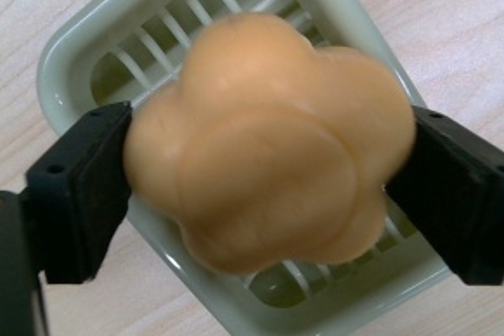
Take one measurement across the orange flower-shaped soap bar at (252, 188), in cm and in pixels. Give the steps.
Physical size ≈ 4.9 cm
Edges: (218, 271), (311, 46)
Size in the image = √((311 − 218)² + (271 − 46)²) = 243 px
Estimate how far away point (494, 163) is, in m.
0.07
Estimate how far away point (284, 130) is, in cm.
6.7
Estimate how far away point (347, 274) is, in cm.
12.1
